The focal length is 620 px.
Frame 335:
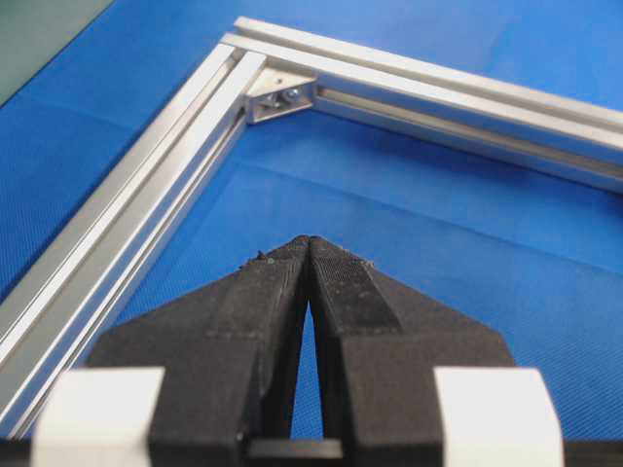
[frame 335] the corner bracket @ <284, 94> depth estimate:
31.9 cm
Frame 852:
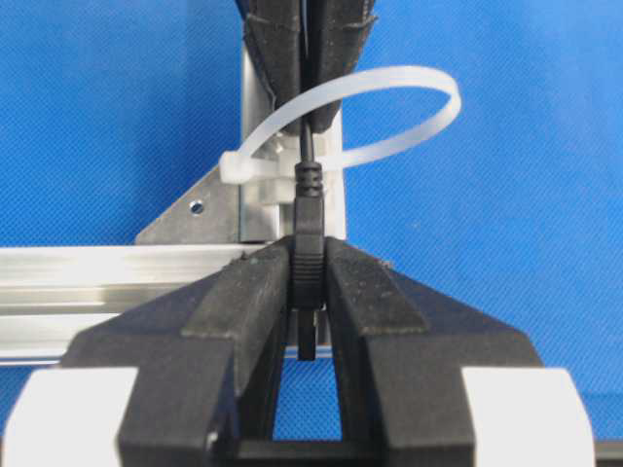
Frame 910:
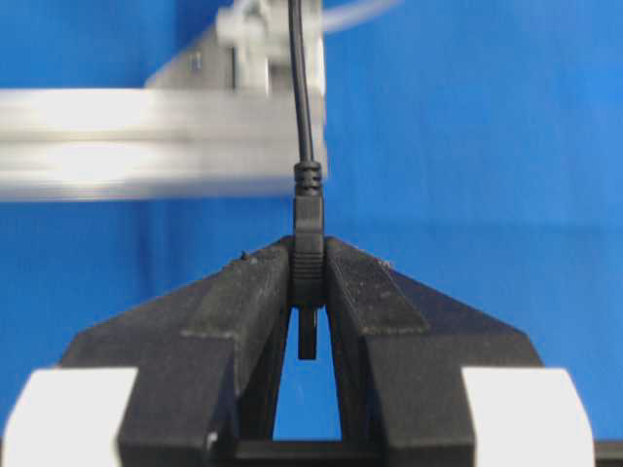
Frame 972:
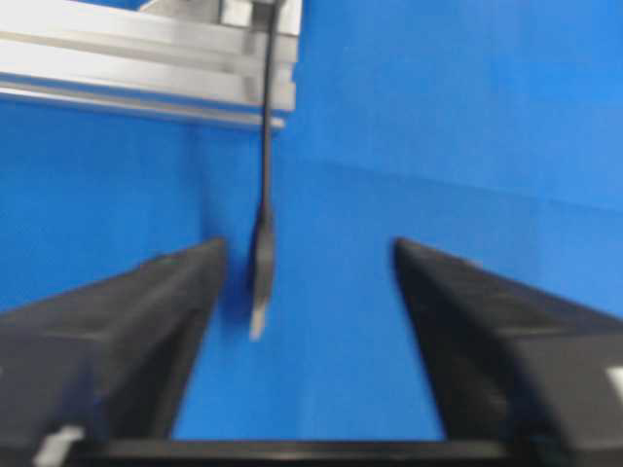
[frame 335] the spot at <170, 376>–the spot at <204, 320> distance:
1.6 cm
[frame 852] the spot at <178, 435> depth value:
6.2 cm
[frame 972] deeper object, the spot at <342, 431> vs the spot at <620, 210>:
the spot at <620, 210>
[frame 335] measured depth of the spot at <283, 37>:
33.4 cm
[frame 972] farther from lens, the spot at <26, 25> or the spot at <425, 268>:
the spot at <26, 25>
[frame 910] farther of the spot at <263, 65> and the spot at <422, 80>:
the spot at <422, 80>
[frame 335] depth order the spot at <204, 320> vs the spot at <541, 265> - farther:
the spot at <541, 265>
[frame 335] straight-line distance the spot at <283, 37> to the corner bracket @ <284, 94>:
3.7 cm
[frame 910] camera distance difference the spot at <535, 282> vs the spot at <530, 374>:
14.9 cm
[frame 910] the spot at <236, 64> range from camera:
19.4 cm
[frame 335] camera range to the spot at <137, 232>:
25.2 cm
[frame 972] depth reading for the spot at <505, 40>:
27.8 cm
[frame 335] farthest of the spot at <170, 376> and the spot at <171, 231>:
the spot at <171, 231>
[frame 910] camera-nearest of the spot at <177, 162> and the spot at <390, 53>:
the spot at <177, 162>
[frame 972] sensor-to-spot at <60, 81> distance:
20.9 cm
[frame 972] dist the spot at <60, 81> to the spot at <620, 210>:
23.7 cm
